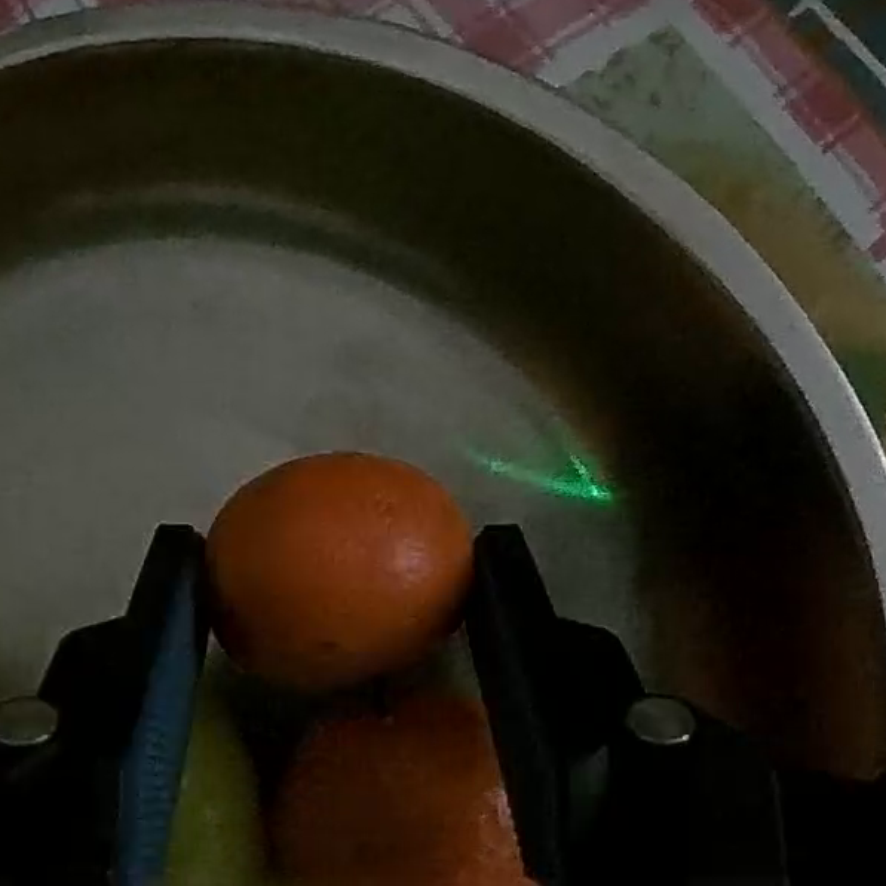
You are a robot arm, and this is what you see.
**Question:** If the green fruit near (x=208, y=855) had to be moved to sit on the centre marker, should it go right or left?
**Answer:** Right

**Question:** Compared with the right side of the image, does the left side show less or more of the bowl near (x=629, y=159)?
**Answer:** Less

